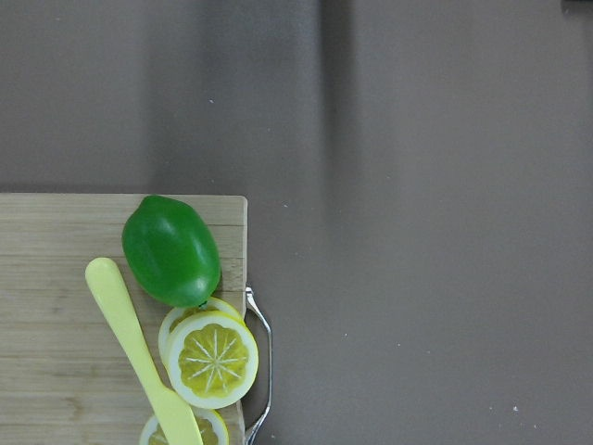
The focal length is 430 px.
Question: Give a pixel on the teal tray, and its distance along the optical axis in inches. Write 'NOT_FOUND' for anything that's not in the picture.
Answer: NOT_FOUND

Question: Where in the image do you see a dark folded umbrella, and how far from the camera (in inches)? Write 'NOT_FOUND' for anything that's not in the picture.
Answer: NOT_FOUND

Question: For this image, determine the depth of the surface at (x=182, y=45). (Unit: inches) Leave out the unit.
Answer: 12

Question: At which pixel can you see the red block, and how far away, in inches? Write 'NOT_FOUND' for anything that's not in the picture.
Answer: NOT_FOUND

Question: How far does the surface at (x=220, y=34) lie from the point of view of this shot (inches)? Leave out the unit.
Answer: 12

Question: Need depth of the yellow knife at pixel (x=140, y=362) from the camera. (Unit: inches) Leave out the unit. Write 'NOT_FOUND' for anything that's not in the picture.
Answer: 11

